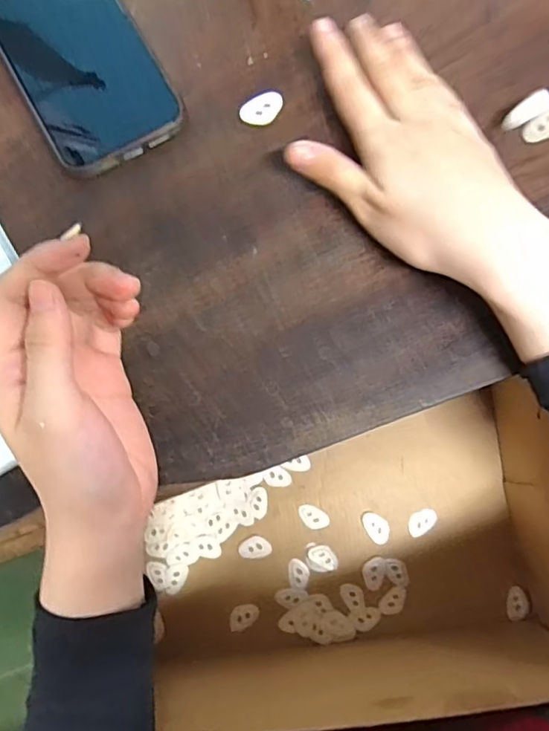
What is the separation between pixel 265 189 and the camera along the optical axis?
0.322 m

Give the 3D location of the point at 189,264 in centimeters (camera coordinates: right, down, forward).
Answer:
(-4.8, -5.7, 31.4)

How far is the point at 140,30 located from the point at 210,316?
7.24 inches

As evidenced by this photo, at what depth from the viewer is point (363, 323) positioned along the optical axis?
0.307 meters

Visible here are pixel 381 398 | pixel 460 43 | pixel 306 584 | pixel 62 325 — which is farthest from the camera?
pixel 306 584

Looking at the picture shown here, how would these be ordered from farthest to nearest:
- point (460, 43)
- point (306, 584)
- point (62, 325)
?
point (306, 584) → point (460, 43) → point (62, 325)

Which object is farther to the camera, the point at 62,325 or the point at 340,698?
the point at 340,698

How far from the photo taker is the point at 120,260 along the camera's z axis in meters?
0.314

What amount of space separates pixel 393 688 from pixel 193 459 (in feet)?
0.700

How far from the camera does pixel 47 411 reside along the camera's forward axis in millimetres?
221

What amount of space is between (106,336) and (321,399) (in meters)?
0.118

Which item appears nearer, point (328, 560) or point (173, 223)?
point (173, 223)

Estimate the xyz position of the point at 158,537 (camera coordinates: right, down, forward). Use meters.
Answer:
(-0.096, 0.143, 0.459)

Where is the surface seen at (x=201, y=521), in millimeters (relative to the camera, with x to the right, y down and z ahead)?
(-61, 130, 459)

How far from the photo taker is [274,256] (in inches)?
12.35

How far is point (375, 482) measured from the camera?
46.7 cm

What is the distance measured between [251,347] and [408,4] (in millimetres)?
239

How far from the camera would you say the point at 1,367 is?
0.231 m

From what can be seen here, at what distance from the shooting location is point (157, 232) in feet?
1.045

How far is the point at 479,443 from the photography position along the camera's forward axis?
472 mm

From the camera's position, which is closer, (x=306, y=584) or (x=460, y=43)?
(x=460, y=43)

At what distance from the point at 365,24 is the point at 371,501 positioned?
34.6cm

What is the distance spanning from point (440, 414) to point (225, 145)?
0.282 meters
